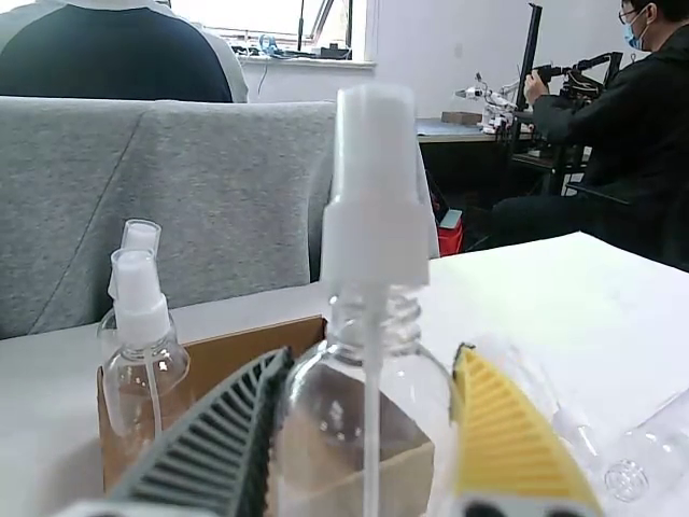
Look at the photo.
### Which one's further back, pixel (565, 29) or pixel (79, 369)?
pixel (565, 29)

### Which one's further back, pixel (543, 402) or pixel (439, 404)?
pixel (543, 402)

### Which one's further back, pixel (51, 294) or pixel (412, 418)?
pixel (51, 294)

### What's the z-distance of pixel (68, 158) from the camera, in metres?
0.388

